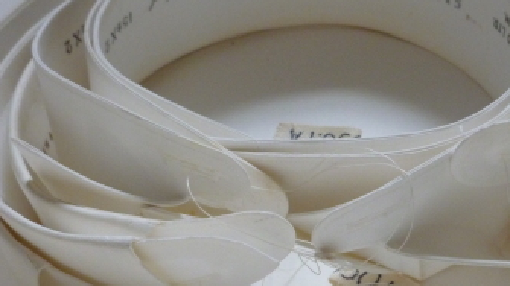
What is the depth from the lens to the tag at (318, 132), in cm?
27.9
